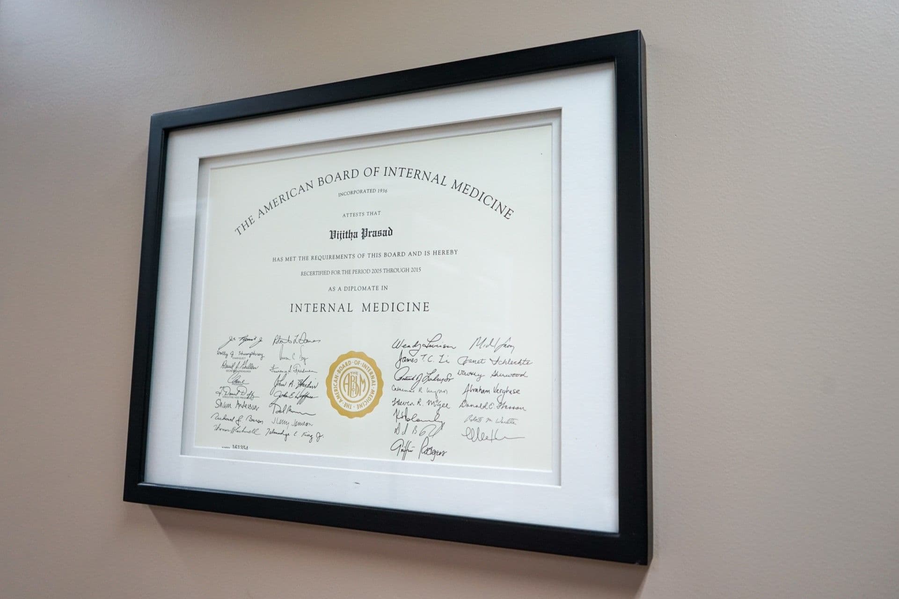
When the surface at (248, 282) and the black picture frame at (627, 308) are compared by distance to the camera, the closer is the black picture frame at (627, 308).
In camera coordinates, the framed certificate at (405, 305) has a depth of 67 centimeters.
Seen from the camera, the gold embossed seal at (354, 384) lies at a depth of 68 centimeters.
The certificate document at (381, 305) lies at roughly 68 centimeters from the camera.
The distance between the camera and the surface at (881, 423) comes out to 55 centimeters.
